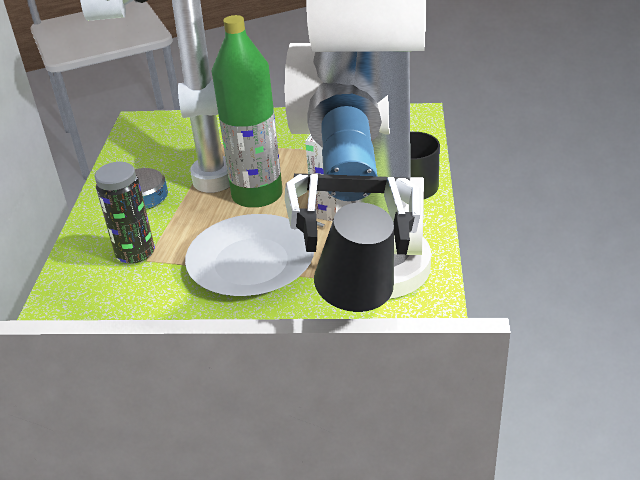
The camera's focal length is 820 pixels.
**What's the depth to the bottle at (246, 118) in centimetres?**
127

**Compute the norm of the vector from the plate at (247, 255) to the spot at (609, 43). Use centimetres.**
287

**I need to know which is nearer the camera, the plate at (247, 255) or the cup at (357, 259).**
cup

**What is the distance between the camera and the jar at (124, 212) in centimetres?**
121

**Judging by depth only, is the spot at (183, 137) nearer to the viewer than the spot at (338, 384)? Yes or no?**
No.

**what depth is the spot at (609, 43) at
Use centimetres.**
361

